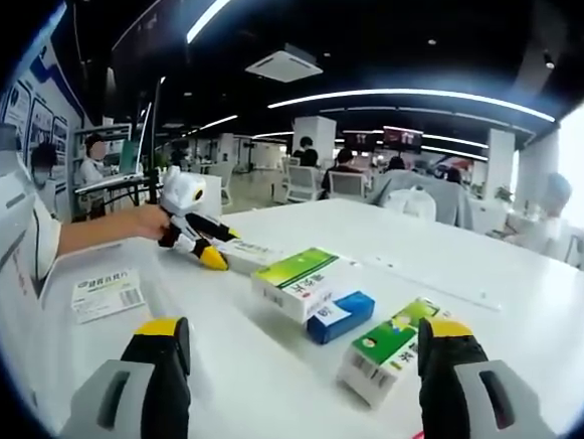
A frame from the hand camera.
Checking: how far is the surface at column 218, row 119 from my camera right now in centimetres? Round it. Return JSON.
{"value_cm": 463}
Checking: how far is the surface at column 174, row 339 from my camera right now in centimetres? Round it. Return JSON.
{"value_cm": 7}
Checking: how far is the surface at column 188, row 127 from my camera right now in centimetres? Round it. Return JSON.
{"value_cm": 456}
